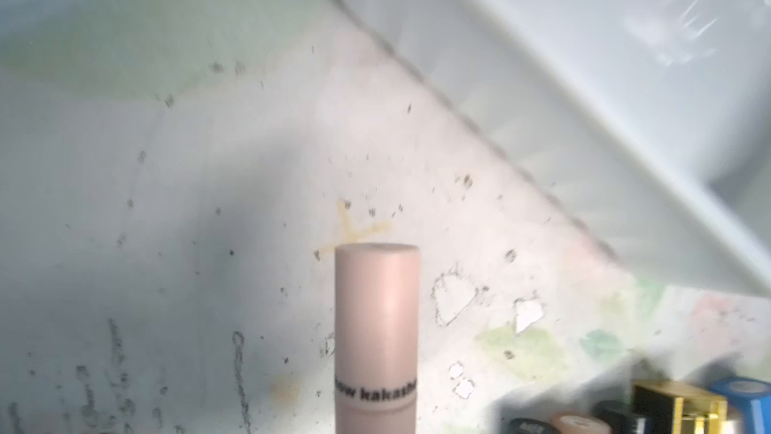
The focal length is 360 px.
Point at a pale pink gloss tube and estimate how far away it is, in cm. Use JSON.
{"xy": [376, 268], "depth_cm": 7.0}
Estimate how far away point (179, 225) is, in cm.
14.0
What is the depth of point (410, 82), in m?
0.149
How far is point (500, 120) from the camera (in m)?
0.128
